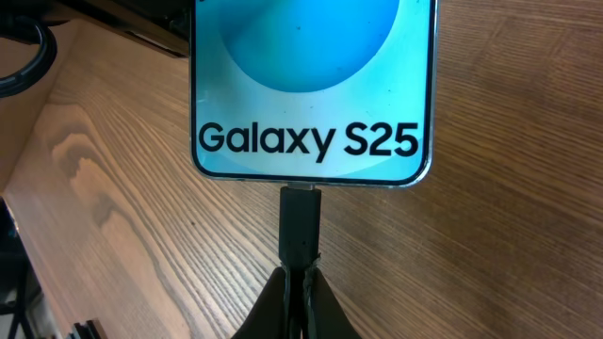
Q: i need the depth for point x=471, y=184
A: Approximately 193 millimeters.
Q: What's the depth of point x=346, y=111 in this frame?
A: Somewhere near 82 millimeters.
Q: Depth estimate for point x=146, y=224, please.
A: Roughly 342 millimeters.
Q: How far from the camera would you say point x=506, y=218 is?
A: The depth is 181 millimeters.
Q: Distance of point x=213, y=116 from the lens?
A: 90 millimeters, roughly.
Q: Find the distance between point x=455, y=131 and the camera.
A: Estimated at 204 millimeters.
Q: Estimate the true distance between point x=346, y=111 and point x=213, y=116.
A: 39 millimeters or so.
